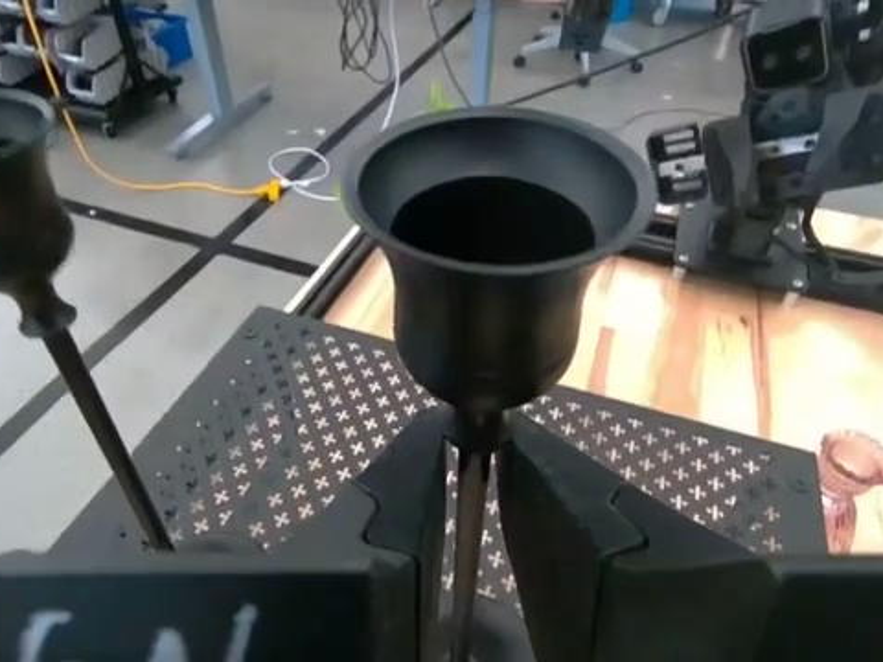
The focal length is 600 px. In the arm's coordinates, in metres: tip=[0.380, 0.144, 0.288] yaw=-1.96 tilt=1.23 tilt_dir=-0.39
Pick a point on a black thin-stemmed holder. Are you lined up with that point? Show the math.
Black thin-stemmed holder: pixel (497, 203)
Where the gripper would land if lowered vertically: below the picture
Offset right in the picture ≈ 0.003 m
Offset up in the picture ≈ 0.010 m
Picture right, in the arm's axes = (cos(yaw), sin(yaw)) = (cos(-1.96), sin(-1.96)) = (-0.379, -0.925)
Picture up, in the arm's axes = (-sin(yaw), cos(yaw)) = (0.925, -0.379)
Move = offset right * picture right + offset up * picture up = 0.003 * (-0.379, -0.925) + 0.010 * (0.925, -0.379) = (0.008, -0.007) m
Goal = tip + move = (0.380, 0.144) + (0.008, -0.007) = (0.388, 0.137) m
Distance to move = sqrt(0.008^2 + (-0.007)^2) = 0.011 m
Lined up (within 0.02 m)? 0.011 < 0.02, so yes
